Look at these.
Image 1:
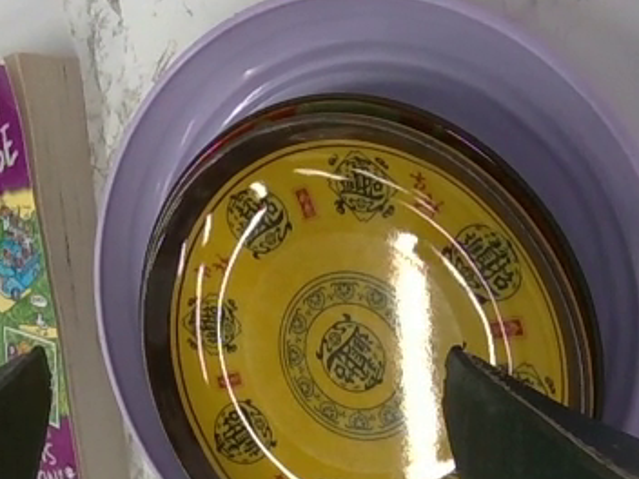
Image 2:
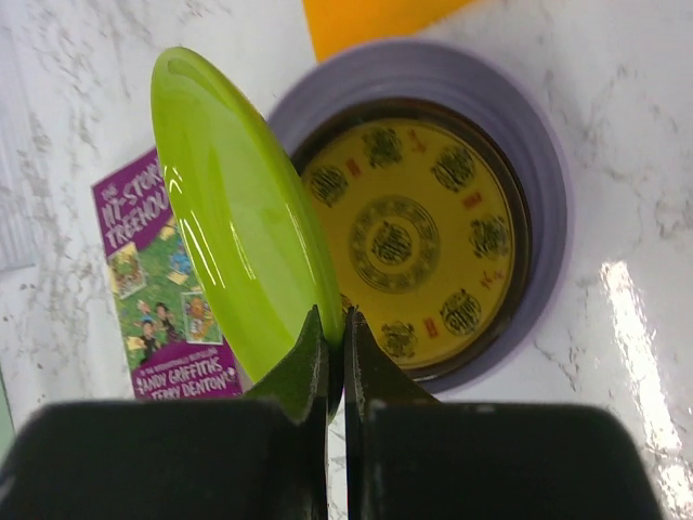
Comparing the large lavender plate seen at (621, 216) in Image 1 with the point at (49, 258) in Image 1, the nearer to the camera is the large lavender plate seen at (621, 216) in Image 1.
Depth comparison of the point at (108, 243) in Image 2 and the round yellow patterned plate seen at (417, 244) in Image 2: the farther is the point at (108, 243) in Image 2.
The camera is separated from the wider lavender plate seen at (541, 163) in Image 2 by 202 millimeters.
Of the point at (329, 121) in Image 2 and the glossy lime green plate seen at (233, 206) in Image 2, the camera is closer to the glossy lime green plate seen at (233, 206) in Image 2.
